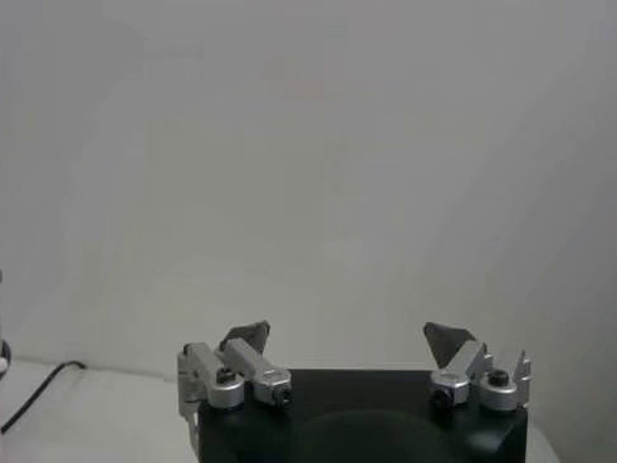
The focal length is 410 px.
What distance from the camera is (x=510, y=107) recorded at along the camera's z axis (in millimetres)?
470

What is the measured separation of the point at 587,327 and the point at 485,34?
1.252 ft

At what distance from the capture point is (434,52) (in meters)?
0.477

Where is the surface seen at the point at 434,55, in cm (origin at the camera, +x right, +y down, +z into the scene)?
(14.9, -20.7, 47.8)

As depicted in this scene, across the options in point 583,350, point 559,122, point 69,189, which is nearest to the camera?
point 559,122

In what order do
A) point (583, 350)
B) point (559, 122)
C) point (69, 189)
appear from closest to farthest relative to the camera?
point (559, 122) → point (583, 350) → point (69, 189)

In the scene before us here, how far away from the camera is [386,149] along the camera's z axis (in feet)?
1.658

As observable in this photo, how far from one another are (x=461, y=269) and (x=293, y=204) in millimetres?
232

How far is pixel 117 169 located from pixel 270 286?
27.0cm

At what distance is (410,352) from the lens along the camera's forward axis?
21.51 inches

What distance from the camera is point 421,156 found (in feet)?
1.637

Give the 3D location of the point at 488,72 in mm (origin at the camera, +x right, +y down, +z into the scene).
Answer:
(210, -186, 469)

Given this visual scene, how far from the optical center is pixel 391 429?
12.9 centimetres

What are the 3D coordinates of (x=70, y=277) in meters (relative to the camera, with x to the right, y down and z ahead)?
(-0.353, 0.068, 0.628)

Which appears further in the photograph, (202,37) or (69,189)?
(69,189)

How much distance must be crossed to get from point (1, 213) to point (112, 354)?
26.8cm

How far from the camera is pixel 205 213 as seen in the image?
0.568 meters

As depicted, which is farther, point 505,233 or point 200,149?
point 200,149

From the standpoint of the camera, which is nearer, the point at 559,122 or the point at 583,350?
the point at 559,122

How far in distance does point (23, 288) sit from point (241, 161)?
40.7 cm

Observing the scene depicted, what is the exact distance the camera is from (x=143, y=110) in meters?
0.565

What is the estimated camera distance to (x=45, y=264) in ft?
2.081

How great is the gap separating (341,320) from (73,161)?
43.9 cm
